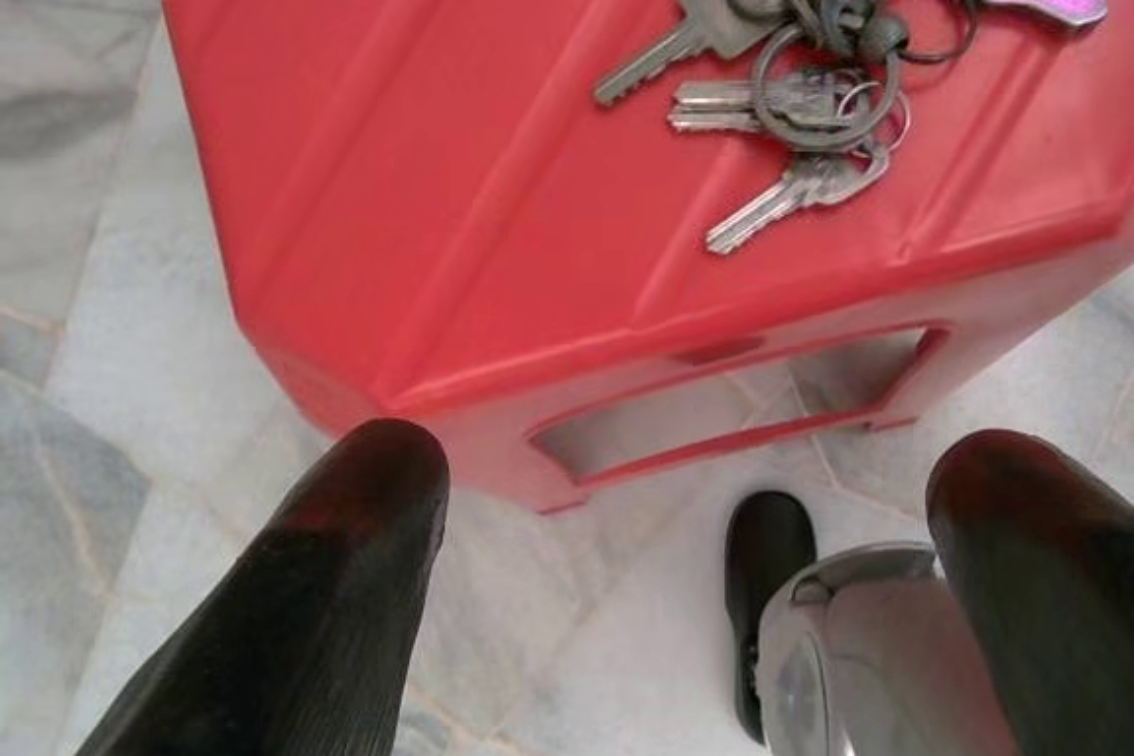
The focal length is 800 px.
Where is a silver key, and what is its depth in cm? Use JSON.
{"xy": [816, 178], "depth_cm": 20.3}
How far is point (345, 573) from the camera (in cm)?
6.7
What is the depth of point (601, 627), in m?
0.636
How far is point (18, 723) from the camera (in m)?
0.687
